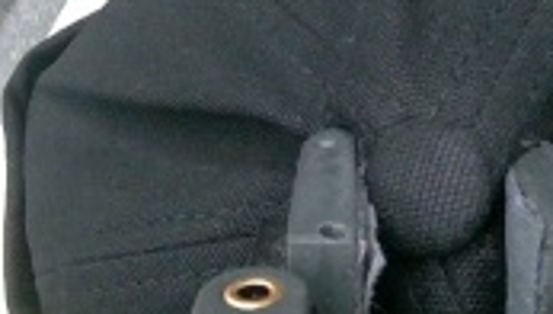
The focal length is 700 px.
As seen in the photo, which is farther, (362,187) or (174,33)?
(174,33)

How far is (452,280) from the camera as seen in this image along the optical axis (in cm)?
9.3

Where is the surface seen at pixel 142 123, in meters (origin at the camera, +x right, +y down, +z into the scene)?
(-0.023, -0.006, 0.126)

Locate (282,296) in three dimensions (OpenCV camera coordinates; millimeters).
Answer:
(1, 14, 73)

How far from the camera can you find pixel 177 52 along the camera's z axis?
5.06 inches

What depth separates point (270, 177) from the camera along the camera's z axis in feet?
0.358

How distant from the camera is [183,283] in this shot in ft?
0.344

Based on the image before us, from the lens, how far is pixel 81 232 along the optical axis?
4.62 inches

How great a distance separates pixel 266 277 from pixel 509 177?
3.7 centimetres

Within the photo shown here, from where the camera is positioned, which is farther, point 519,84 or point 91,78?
point 91,78

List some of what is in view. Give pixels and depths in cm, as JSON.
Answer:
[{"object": "black baseball cap", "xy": [426, 33], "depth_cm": 10.8}, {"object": "small fabric button", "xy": [433, 184], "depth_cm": 9.2}]

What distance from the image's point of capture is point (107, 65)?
0.136 m

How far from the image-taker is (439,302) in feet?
0.304

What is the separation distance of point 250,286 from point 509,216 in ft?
0.122

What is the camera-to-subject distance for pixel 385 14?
0.112 metres

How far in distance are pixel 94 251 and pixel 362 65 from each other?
0.168 feet

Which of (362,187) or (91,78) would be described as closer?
(362,187)
